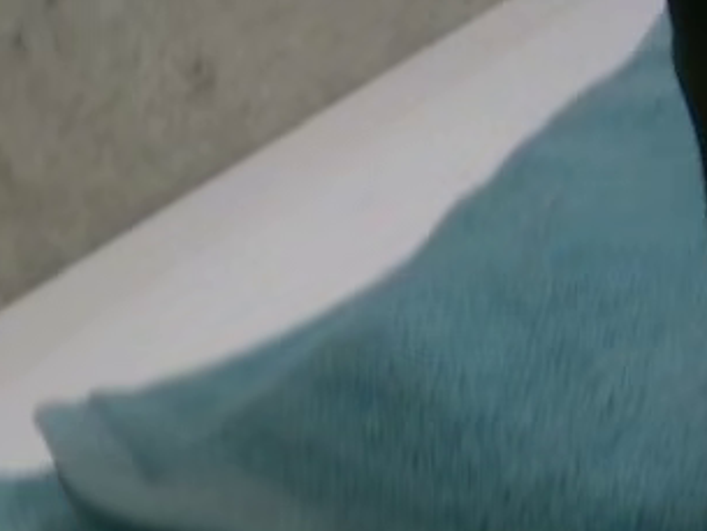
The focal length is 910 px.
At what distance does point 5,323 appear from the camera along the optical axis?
0.571m

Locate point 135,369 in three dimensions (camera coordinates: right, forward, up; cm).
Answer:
(-10.5, 43.2, -5.0)

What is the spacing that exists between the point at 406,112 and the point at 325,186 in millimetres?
117

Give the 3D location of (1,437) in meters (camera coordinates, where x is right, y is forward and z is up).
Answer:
(-0.165, 0.417, -0.081)

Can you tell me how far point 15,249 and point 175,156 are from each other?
137 mm

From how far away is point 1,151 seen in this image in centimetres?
59.5

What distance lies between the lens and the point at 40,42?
60.7 centimetres

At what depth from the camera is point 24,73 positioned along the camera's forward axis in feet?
1.974

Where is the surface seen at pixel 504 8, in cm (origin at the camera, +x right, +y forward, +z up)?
(13.5, 82.6, 23.2)

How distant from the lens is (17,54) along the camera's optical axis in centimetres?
59.8

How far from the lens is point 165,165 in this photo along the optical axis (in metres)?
0.666

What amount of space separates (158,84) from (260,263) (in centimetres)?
23.4

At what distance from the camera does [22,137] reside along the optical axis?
23.74 inches

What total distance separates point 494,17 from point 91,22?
357 mm

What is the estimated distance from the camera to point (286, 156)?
2.178 ft

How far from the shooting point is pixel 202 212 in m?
0.618
